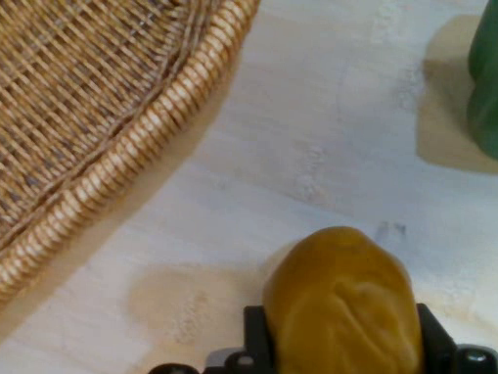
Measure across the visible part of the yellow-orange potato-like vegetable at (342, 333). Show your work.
Actual size ≈ 3.9 cm
Opposite edges: (274, 347), (419, 319)
Size in the image = √((419 − 274)² + (347 − 319)²) = 148 px
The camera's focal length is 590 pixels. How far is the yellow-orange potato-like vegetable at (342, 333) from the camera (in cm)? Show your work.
Depth = focal length × actual size ÷ size in the image = 590 × 3.9 ÷ 148 = 15.5 cm
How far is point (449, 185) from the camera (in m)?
0.25
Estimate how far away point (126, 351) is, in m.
0.26
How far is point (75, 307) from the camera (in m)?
0.26
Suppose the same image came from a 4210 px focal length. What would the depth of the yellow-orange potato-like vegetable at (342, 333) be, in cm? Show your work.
Depth = focal length × actual size ÷ size in the image = 4210 × 3.9 ÷ 148 = 110.9 cm
